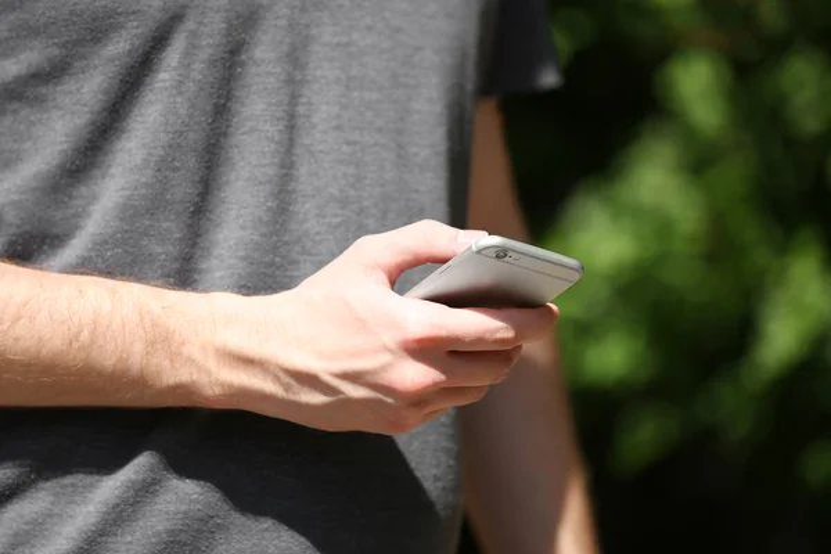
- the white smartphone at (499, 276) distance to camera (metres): 0.91
